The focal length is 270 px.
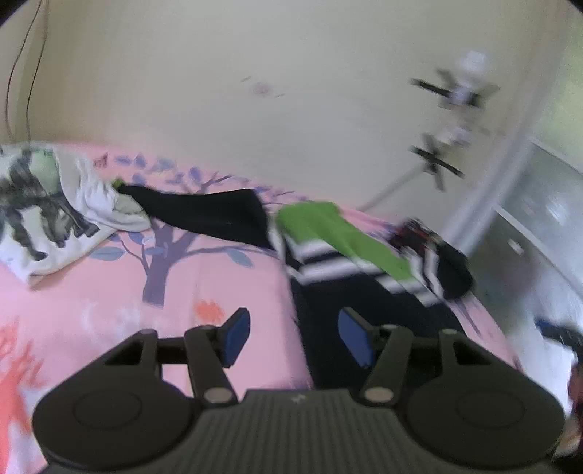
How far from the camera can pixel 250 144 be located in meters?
0.54

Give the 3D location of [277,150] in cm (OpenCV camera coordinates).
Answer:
(-4.3, -21.7, 56.2)

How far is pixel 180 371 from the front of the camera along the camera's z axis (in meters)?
0.18

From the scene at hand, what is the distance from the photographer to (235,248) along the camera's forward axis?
35.3cm

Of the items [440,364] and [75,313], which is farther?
[75,313]

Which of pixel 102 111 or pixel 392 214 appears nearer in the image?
pixel 102 111

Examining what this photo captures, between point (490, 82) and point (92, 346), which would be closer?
point (92, 346)

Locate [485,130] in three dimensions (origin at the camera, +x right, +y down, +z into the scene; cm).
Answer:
(59.6, -37.7, 63.6)

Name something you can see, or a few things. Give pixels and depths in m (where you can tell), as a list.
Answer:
- pink tree-print bedsheet (219,277): 0.296 m
- white printed cloth (44,204)
- black garment (211,215): 0.379 m
- white cabinet (539,204)

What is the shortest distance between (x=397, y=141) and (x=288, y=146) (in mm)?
280

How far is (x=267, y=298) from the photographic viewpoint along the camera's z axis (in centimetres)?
30.5

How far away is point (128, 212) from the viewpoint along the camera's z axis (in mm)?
284

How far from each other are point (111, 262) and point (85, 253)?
0.03 meters

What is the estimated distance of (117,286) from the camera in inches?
8.61

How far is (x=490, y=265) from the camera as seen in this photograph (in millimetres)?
713

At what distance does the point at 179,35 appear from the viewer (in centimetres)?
35.2

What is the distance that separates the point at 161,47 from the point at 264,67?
0.21 meters

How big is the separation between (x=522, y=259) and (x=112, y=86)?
1.14 meters
